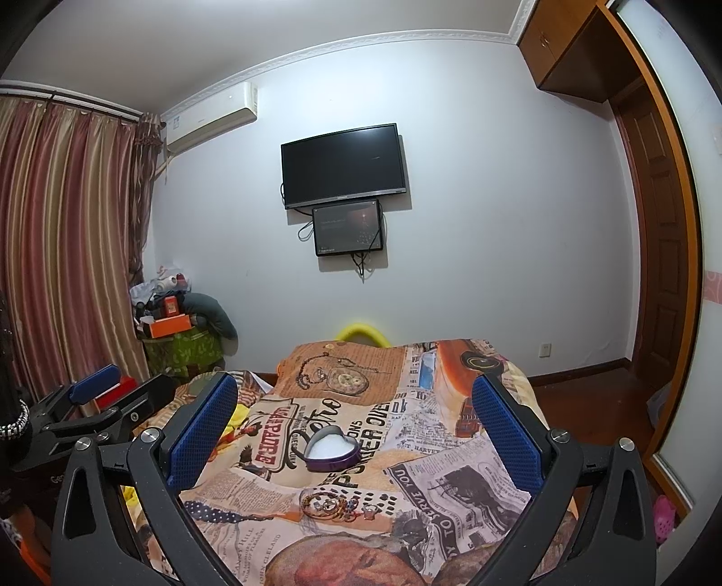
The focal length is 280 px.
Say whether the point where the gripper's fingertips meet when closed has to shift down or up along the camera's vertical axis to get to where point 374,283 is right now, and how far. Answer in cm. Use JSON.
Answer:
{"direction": "up", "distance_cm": 12.1}

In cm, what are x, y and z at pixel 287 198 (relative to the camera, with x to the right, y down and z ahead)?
(-38.8, -60.2, 157.3)

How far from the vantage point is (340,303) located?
168.9 centimetres

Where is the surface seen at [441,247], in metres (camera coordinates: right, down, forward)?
(0.510, -0.288, 1.516)

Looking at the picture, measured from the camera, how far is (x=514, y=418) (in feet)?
0.262

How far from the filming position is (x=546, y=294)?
4.660ft

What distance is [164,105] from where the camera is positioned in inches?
61.37

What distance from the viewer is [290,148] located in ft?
4.985

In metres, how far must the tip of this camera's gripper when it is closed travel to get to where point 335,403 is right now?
0.594

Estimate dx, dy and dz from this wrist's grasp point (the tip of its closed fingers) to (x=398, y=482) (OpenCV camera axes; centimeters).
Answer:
(6.9, 24.4, 22.4)

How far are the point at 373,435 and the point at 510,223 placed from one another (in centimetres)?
144.4

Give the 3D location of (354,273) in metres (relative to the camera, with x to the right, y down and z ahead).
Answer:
(0.012, -0.144, 1.644)

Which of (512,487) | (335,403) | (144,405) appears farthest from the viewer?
(335,403)

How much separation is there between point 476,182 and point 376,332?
42.48 inches

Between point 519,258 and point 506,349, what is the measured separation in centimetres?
56.4

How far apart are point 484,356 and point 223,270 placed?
1711mm

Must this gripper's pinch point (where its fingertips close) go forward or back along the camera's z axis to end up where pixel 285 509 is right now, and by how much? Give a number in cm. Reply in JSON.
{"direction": "forward", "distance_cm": 17.5}

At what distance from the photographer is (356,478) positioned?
0.370 m

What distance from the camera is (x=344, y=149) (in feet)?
4.797

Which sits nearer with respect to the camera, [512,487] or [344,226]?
[512,487]

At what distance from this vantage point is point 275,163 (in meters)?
1.629

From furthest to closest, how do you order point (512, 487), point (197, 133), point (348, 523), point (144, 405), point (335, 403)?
point (197, 133)
point (335, 403)
point (512, 487)
point (348, 523)
point (144, 405)

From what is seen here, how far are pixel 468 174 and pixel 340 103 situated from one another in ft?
3.020

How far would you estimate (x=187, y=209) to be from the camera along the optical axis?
71.57 inches

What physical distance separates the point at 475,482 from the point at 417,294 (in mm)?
1300

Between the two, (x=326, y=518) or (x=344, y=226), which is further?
(x=344, y=226)

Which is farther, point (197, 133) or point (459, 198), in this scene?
point (197, 133)
